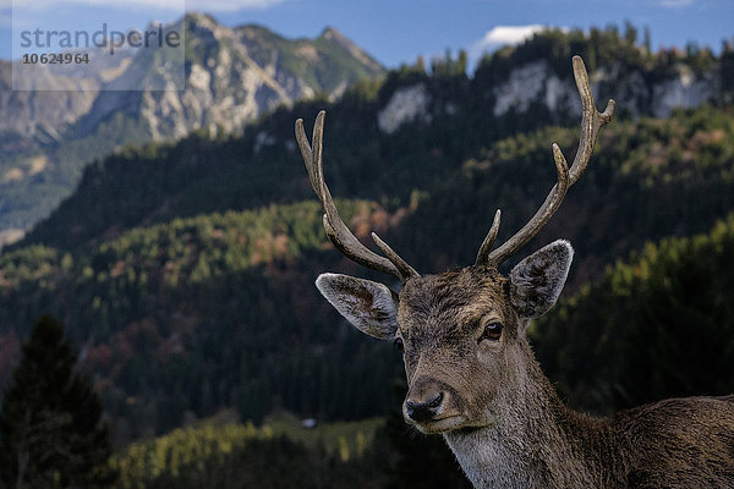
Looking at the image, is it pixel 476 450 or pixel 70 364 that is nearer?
pixel 476 450

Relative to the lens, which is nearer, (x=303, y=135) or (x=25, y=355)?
(x=303, y=135)

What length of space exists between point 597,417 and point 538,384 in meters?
1.01

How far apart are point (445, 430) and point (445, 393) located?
33cm

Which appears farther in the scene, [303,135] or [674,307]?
[674,307]

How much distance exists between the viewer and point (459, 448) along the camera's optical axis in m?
5.12

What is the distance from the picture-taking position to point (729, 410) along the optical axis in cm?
519

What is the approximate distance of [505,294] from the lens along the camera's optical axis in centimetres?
554

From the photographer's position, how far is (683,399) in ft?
17.9

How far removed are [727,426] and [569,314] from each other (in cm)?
7581

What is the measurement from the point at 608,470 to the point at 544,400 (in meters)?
0.67

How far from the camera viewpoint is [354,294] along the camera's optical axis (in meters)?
6.02

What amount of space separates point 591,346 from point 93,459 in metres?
45.8

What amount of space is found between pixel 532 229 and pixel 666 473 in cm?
204

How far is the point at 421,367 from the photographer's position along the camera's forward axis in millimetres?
5012

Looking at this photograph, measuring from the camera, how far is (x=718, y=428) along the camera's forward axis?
5.01m

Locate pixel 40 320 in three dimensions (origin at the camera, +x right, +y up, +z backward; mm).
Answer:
(-14916, -3498, -31656)

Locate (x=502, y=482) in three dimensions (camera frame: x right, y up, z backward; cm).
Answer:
(98, -172, -500)

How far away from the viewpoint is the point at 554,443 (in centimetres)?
521

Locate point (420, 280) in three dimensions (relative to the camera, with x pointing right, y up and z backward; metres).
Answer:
(0.43, -0.29, -5.64)

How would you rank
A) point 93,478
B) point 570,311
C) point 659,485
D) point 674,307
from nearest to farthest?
point 659,485 < point 674,307 < point 93,478 < point 570,311

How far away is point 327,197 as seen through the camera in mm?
6395

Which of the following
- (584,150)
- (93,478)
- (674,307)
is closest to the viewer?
(584,150)
